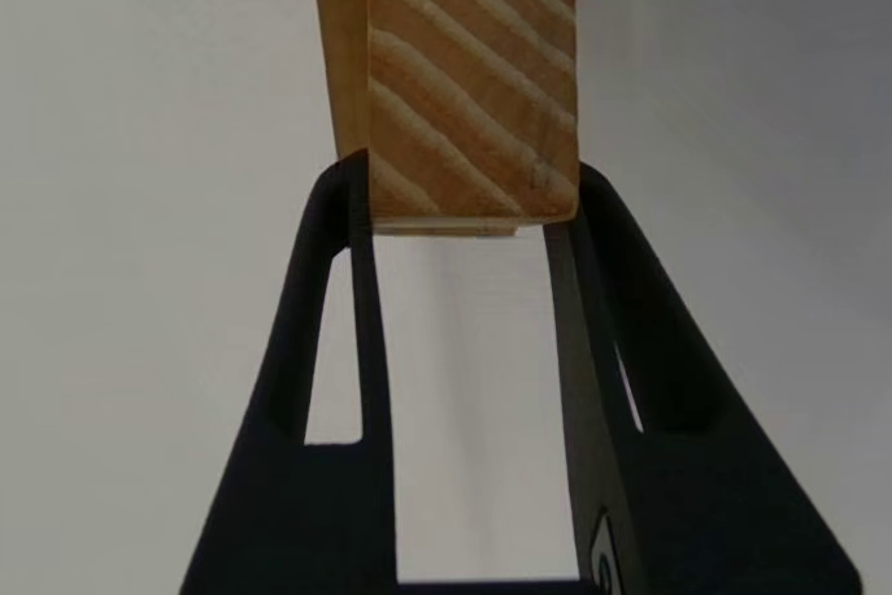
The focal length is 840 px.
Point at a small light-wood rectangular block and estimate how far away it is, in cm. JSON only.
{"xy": [471, 79], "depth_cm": 9.7}
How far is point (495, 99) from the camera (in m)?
0.097
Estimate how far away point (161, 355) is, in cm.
23.6
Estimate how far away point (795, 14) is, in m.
0.154
